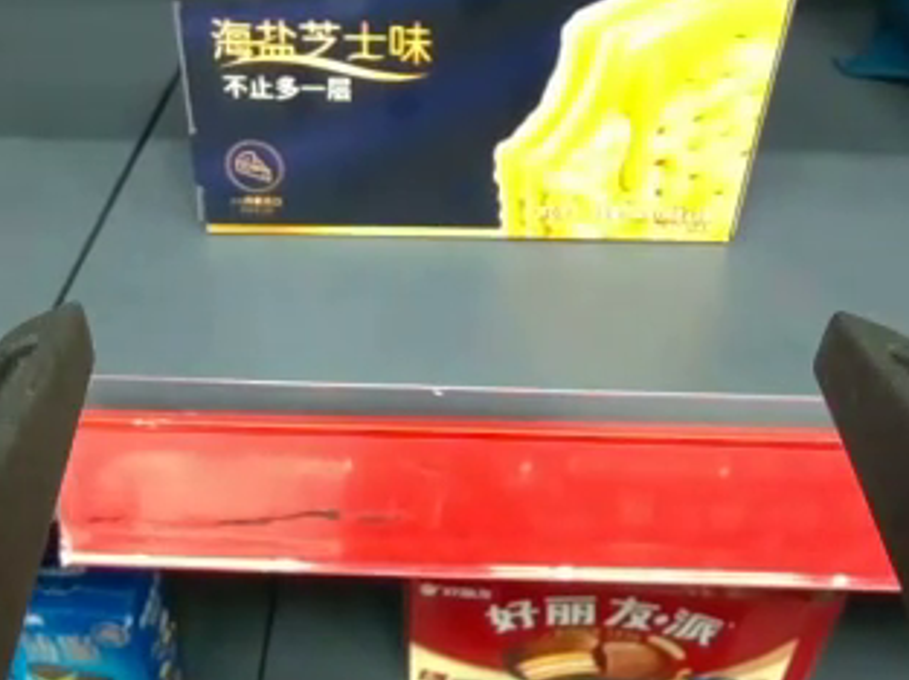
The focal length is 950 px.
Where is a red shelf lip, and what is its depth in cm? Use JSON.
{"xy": [201, 489], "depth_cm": 25.4}
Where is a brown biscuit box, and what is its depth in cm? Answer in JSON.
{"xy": [561, 640], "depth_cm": 61.4}
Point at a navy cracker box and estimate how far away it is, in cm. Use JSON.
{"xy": [486, 18], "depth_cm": 27.7}
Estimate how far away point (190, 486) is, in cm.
25.3
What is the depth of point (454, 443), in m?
0.248
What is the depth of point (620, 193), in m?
0.308
